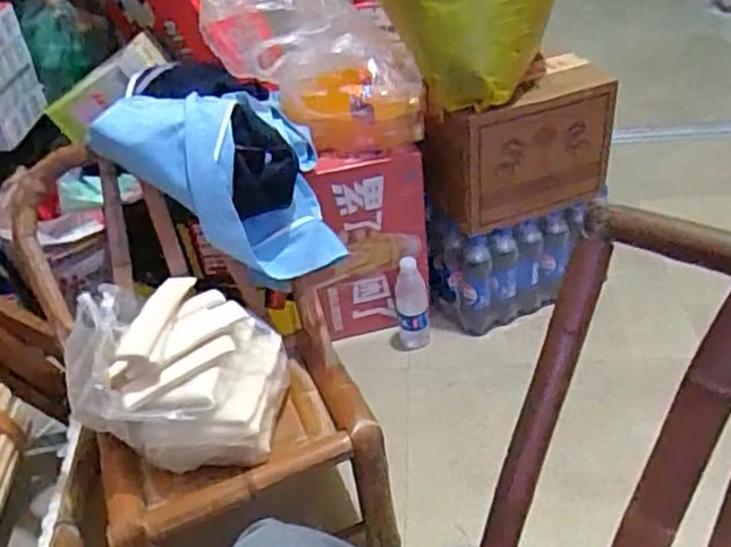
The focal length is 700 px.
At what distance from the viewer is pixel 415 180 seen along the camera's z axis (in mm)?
1268

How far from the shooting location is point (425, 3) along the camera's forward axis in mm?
1129

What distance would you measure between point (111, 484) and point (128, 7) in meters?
1.022

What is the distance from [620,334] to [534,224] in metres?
0.305

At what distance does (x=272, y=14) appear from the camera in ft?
4.255

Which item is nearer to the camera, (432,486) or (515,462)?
(515,462)

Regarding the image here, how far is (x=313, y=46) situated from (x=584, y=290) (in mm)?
776

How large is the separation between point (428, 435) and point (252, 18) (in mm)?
827

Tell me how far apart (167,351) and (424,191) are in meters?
0.617

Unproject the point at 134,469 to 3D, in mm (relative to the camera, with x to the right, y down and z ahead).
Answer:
(-304, 259, 939)

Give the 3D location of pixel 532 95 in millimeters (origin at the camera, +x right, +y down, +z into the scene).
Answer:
(294, -313, 1234)

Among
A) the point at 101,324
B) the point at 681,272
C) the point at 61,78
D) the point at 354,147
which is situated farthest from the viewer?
the point at 61,78

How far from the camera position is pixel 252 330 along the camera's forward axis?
3.212ft

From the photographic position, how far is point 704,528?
55.5cm

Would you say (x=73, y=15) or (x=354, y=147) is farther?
(x=73, y=15)

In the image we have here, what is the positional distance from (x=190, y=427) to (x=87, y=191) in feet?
1.607

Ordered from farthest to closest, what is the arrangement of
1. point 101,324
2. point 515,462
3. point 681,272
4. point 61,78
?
point 61,78 > point 681,272 > point 101,324 > point 515,462

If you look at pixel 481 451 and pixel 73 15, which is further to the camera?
pixel 73 15

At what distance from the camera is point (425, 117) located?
4.014 feet

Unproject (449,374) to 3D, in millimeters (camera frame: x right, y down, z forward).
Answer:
(166, 199, 1369)

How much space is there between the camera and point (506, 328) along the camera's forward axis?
1430 millimetres

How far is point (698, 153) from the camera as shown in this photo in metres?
1.852

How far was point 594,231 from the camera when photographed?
0.564 meters
